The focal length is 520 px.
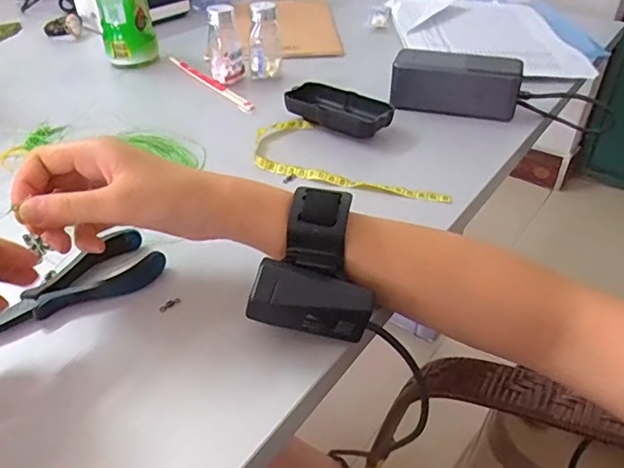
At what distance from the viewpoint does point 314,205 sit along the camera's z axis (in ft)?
1.03

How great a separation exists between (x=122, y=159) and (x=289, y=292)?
12.3 centimetres

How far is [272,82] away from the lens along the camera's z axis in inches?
24.28

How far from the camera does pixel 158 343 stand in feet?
1.07

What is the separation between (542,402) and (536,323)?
0.13 metres

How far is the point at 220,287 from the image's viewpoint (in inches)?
13.41

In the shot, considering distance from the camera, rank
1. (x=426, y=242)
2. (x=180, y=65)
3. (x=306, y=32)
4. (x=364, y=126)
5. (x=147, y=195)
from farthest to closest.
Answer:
1. (x=306, y=32)
2. (x=180, y=65)
3. (x=364, y=126)
4. (x=426, y=242)
5. (x=147, y=195)

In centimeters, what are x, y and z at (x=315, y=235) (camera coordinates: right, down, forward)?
(0.2, 0.1, 31.5)

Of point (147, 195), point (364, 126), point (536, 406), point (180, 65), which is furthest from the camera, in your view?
point (180, 65)

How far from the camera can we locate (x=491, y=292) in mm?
314

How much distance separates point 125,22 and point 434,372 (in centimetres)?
52.0

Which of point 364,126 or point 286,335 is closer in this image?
point 286,335

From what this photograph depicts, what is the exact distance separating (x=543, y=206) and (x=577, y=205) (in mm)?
72

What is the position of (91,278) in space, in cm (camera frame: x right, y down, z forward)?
(-15.8, 3.1, 37.4)

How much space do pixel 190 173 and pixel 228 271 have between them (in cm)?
7.2

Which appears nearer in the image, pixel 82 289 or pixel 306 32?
pixel 82 289

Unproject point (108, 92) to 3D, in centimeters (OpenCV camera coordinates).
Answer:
(-23.0, -16.0, 59.3)

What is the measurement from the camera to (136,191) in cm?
29.4

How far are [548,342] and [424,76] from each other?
30.6cm

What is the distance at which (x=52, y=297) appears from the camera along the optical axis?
33.6cm

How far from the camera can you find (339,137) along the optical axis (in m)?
0.51

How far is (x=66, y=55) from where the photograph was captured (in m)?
0.68

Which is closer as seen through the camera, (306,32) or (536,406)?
(536,406)
